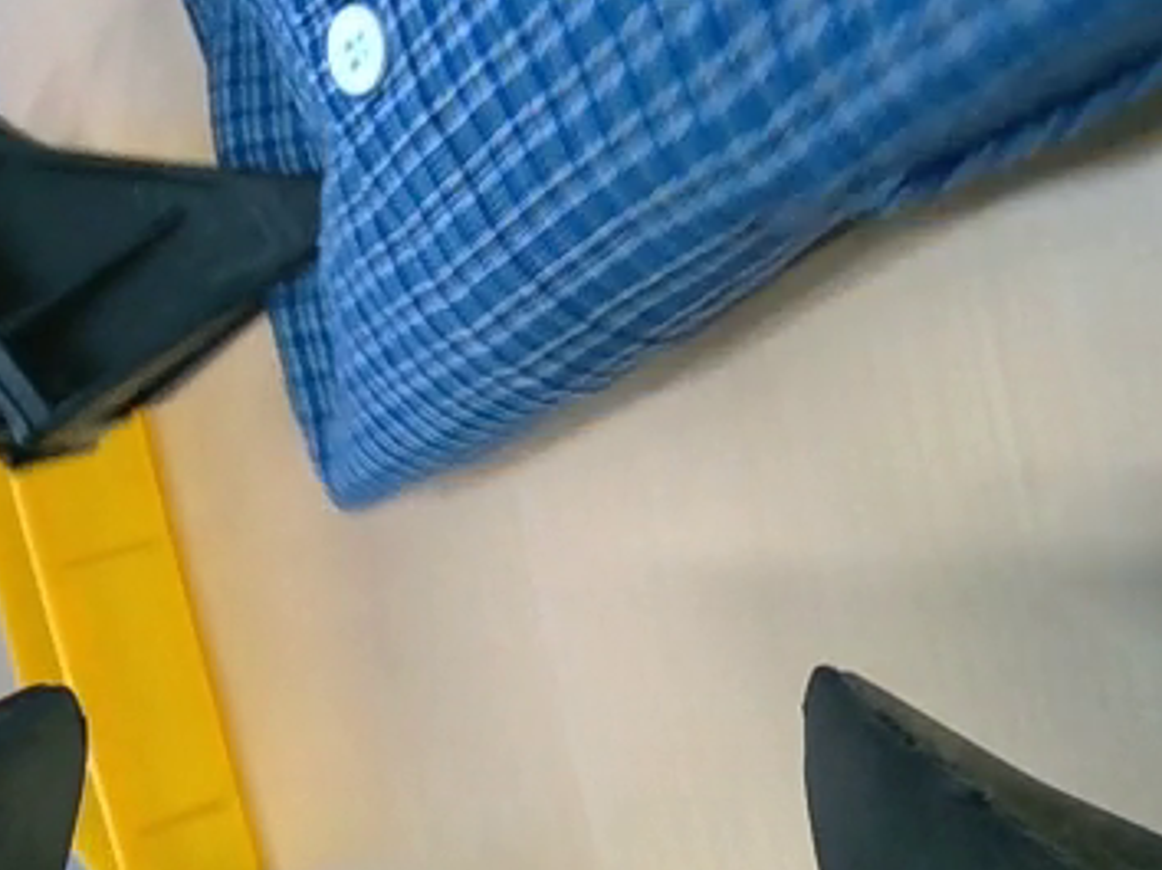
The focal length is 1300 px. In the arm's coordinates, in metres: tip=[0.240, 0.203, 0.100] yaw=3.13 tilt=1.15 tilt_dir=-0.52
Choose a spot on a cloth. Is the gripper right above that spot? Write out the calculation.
Cloth: pixel (717, 8)
Going straight down, the gripper lands at: (917, 580)
Offset right in the picture ≈ -0.009 m
Offset up in the picture ≈ 0.074 m
Picture right, in the arm's axes = (cos(yaw), sin(yaw)) = (cos(3.13), sin(3.13)) = (-1.000, 0.012)
Picture up, in the arm's axes = (-sin(yaw), cos(yaw)) = (-0.012, -1.000)
Move = offset right · picture right + offset up · picture up = -0.009 · (-1.000, 0.012) + 0.074 · (-0.012, -1.000) = (0.008, -0.074) m
Goal = tip + move = (0.240, 0.203) + (0.008, -0.074) = (0.248, 0.129) m
Length of the move = √(0.008² + (-0.074)²) = 0.074 m
Lined up (within 0.02 m)? 0.074 ≥ 0.02, so no
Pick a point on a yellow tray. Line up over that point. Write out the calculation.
Yellow tray: pixel (73, 533)
Going straight down, the gripper lands at: (917, 580)
Offset right in the picture ≈ -0.420 m
Offset up in the picture ≈ -0.140 m (as if seen from straight overhead; perspective puts the point's pixel above the landing spot)
Picture right, in the arm's axes = (cos(yaw), sin(yaw)) = (cos(3.13), sin(3.13)) = (-1.000, 0.012)
Picture up, in the arm's axes = (-sin(yaw), cos(yaw)) = (-0.012, -1.000)
Move = offset right · picture right + offset up · picture up = -0.420 · (-1.000, 0.012) + (-0.140) · (-0.012, -1.000) = (0.422, 0.135) m
Goal = tip + move = (0.240, 0.203) + (0.422, 0.135) = (0.662, 0.338) m
Length of the move = √(0.422² + 0.135²) = 0.443 m
Lined up before the move (within 0.02 m)? 0.443 ≥ 0.02, so no
